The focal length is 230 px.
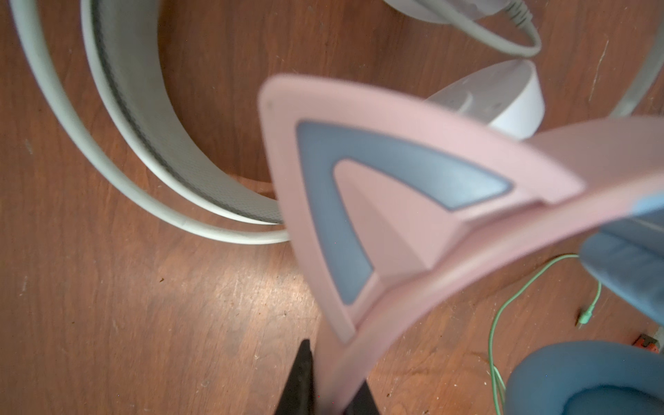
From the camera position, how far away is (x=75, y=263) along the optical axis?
0.145m

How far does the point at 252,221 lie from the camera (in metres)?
0.125

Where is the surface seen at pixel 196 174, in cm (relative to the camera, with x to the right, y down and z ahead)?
(-6.6, -1.8, 11.8)

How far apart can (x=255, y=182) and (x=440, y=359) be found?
0.932 ft

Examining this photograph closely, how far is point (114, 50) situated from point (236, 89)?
0.059 m

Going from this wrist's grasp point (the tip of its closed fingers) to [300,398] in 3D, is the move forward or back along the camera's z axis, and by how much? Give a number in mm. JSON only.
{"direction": "back", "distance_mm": 26}

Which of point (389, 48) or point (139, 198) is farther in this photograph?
point (389, 48)

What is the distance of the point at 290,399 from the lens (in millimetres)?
68

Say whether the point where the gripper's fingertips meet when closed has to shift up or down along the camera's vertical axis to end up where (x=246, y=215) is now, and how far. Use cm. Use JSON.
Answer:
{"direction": "up", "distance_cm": 5.0}

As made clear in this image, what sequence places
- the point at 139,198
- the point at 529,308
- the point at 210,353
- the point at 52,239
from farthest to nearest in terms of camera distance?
the point at 529,308, the point at 210,353, the point at 52,239, the point at 139,198

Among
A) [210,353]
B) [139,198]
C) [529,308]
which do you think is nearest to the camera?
[139,198]

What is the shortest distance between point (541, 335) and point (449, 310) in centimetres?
19.4

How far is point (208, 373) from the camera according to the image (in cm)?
19.1

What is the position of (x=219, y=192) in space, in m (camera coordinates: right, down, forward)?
(-0.056, -0.010, 0.122)

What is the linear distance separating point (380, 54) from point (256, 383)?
27.0 cm

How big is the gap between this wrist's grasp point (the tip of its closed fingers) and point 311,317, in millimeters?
119

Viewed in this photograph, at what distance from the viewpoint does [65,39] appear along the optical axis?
120mm

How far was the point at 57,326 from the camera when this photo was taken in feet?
0.493

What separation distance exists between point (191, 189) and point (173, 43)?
0.084 metres

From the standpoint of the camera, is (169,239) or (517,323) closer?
(169,239)

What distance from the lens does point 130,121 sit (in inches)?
4.02

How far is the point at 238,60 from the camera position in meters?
0.144

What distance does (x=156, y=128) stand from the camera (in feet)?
0.361

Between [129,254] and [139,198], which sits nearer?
[139,198]

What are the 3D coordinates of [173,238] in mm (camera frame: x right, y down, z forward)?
(-104, 16, 158)

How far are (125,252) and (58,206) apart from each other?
4.0cm

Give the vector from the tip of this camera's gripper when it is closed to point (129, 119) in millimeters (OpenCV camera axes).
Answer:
(-85, -89, 7)
